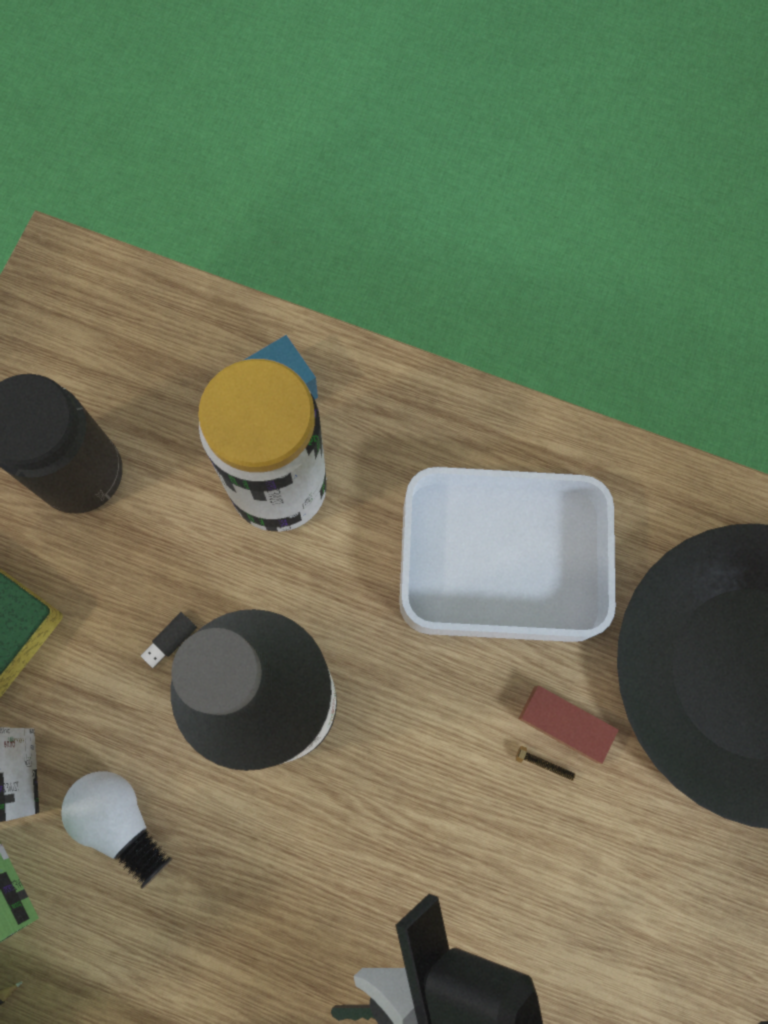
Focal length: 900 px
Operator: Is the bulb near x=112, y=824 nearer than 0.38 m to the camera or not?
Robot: no
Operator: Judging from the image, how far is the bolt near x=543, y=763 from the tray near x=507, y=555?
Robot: approximately 0.143 m
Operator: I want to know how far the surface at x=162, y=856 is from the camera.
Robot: approximately 0.559 m
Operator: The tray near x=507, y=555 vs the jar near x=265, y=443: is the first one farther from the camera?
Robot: yes
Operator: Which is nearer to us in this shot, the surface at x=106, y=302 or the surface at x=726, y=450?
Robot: the surface at x=106, y=302
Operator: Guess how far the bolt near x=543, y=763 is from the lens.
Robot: approximately 0.600 m
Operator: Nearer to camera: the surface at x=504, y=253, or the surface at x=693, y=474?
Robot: the surface at x=693, y=474
